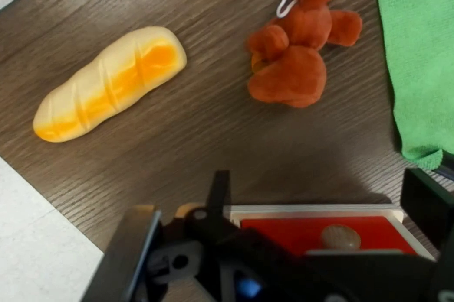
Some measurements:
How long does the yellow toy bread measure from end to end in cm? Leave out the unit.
10.2
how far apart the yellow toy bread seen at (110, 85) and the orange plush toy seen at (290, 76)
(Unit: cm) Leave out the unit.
10.3
